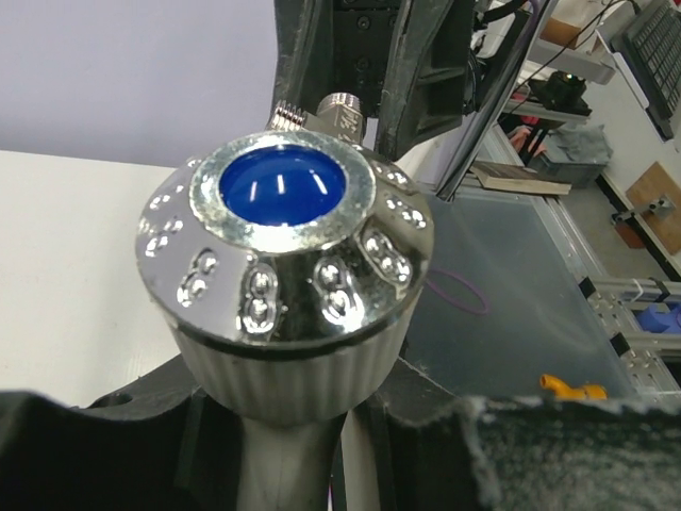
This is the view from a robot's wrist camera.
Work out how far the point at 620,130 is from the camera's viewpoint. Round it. about 264 cm
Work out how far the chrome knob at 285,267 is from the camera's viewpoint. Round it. about 5 cm
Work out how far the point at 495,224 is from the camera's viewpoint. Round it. about 94 cm
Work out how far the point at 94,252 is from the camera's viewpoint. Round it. about 65 cm
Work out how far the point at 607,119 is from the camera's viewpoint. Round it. about 272 cm
